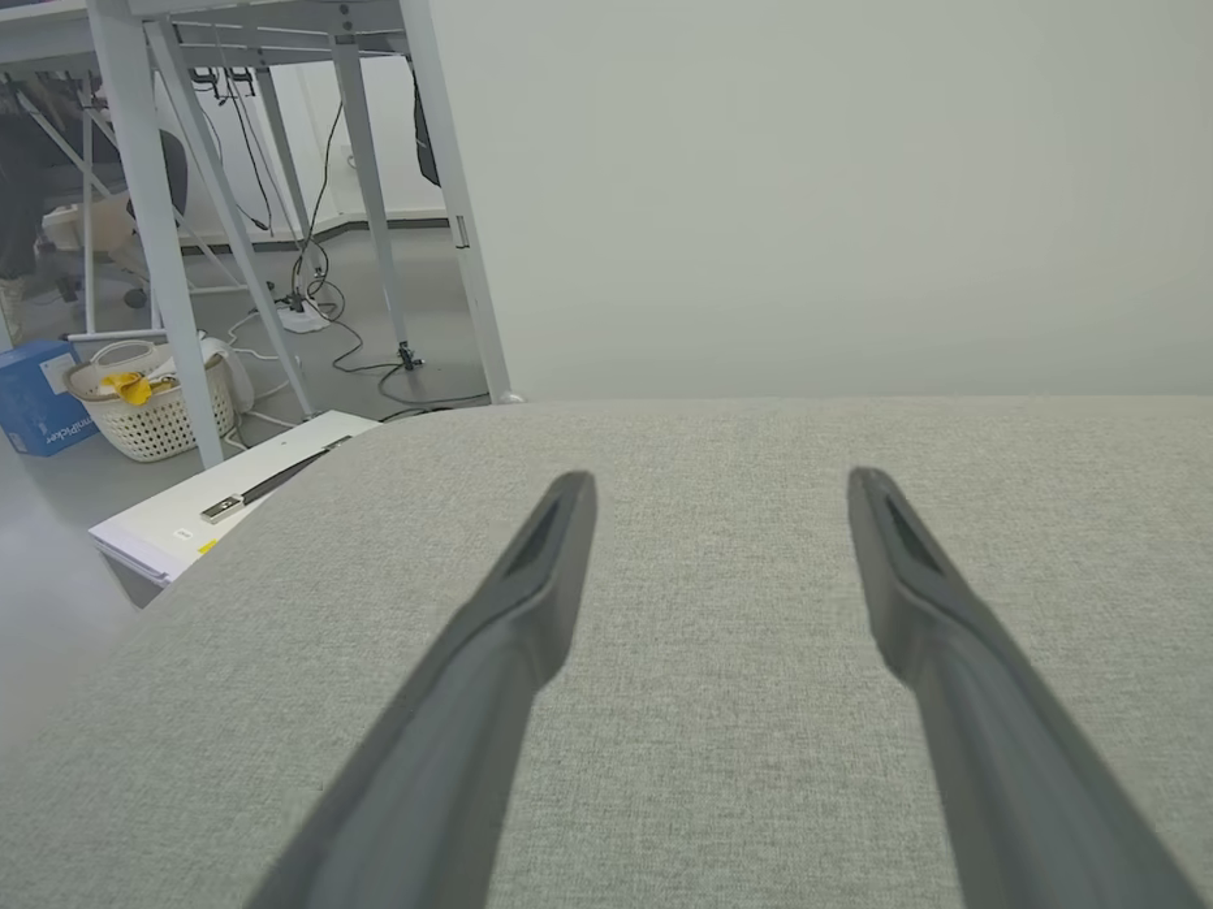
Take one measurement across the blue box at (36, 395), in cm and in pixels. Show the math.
Real size ≈ 21.3 cm
Edges: (17, 348), (58, 450)
Apparent size = √((58 − 17)² + (450 − 348)²) = 110 px
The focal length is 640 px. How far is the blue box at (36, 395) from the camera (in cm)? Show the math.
Distance = focal length × real size / apparent size = 640 × 21.3 / 110 = 123.9 cm
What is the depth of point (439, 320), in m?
1.724
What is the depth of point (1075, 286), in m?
0.568
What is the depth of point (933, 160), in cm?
51.5
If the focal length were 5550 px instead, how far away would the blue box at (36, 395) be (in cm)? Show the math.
Distance = focal length × real size / apparent size = 5550 × 21.3 / 110 = 1074.7 cm
